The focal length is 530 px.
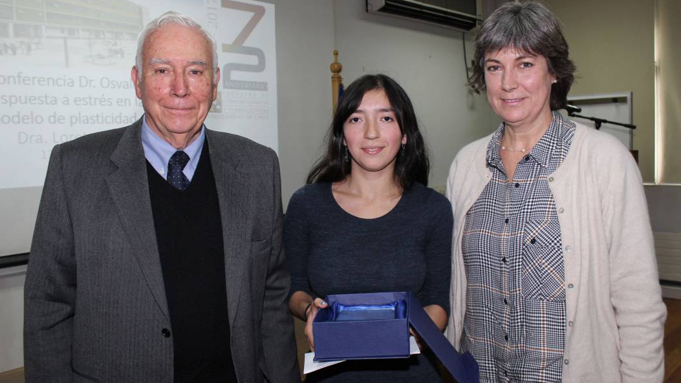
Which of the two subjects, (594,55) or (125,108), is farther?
(594,55)

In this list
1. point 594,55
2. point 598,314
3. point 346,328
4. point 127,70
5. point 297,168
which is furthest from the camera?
point 594,55

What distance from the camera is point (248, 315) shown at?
4.10ft

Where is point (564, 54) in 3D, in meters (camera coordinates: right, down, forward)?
(0.61, -0.37, 1.46)

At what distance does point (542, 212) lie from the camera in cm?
138

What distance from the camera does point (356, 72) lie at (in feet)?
16.1

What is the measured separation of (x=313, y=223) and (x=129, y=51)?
2207mm

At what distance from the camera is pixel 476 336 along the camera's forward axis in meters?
1.48

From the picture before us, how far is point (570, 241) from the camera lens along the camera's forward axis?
1.34 meters

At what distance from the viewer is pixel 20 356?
2856 millimetres

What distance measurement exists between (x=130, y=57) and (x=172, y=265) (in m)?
2.37

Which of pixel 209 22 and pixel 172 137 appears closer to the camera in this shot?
pixel 172 137

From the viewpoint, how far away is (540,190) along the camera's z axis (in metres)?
1.40

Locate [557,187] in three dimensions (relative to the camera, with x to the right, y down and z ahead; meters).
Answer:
(0.56, -0.01, 1.38)

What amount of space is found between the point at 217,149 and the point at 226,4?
261cm

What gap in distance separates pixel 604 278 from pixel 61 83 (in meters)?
2.79

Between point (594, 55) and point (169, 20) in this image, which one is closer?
point (169, 20)

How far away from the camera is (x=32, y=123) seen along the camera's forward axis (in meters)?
2.79

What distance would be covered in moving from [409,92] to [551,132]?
4175 mm

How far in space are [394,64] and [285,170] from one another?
192cm

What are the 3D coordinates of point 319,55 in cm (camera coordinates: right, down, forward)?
(-17, -110, 429)

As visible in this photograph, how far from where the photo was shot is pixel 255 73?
383 cm

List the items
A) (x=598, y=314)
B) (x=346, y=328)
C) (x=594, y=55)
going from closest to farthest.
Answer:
1. (x=346, y=328)
2. (x=598, y=314)
3. (x=594, y=55)
